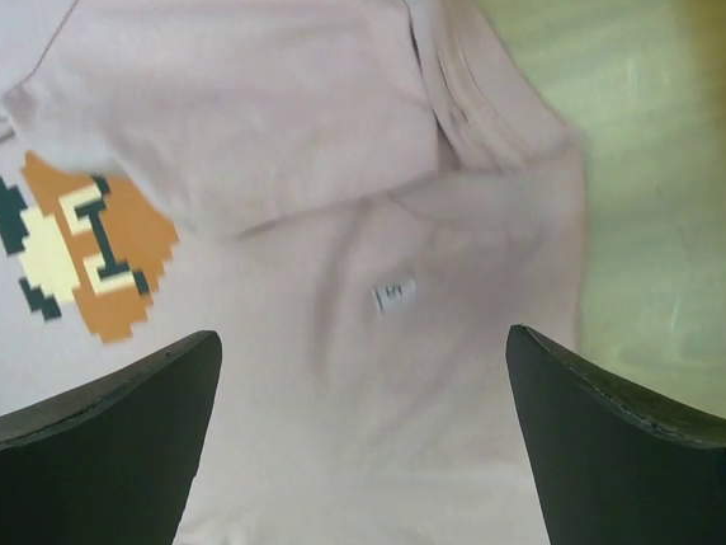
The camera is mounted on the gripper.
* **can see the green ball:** No
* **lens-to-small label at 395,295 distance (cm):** 23
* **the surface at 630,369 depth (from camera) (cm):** 21
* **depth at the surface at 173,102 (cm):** 24
